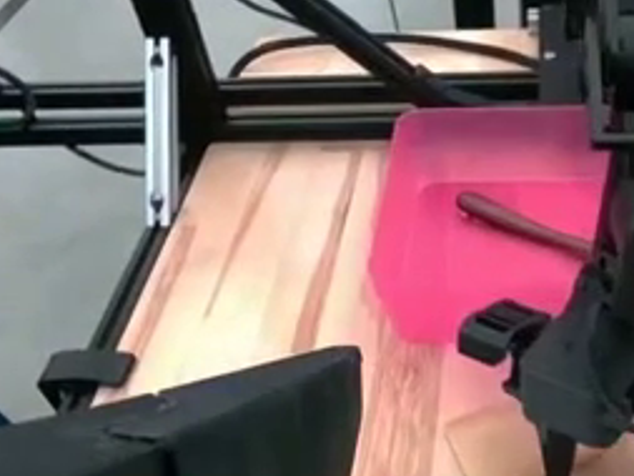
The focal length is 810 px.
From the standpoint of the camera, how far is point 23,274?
79.55 inches

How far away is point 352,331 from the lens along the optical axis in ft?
1.886

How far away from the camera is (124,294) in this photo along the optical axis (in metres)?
0.649

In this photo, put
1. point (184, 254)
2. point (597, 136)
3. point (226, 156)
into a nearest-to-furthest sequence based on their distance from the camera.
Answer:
point (597, 136)
point (184, 254)
point (226, 156)

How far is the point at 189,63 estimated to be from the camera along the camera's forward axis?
72.1 centimetres

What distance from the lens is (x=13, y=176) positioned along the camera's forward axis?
2.306 m

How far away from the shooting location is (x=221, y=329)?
60.2 cm

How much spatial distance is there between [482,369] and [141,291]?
0.884ft

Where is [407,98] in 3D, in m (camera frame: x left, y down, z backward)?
(-0.078, -0.118, -0.692)

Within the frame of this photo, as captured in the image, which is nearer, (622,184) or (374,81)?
(622,184)

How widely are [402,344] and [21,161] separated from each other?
78.30 inches

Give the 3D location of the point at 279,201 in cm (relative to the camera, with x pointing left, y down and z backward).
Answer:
(2.8, -3.0, -69.3)

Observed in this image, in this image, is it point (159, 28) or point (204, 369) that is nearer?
point (204, 369)

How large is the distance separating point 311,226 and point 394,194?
0.078 meters

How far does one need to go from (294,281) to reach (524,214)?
185 millimetres

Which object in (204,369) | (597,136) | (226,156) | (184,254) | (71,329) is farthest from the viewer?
(71,329)

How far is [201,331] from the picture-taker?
1.984 feet

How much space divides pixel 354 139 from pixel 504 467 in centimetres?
35.9

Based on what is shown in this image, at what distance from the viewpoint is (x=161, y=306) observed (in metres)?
0.632

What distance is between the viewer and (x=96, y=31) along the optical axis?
110.41 inches

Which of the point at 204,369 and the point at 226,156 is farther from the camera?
the point at 226,156

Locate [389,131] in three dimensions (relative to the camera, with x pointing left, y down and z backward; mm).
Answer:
(-66, -94, -722)

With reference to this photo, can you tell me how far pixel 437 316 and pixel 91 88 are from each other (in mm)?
450
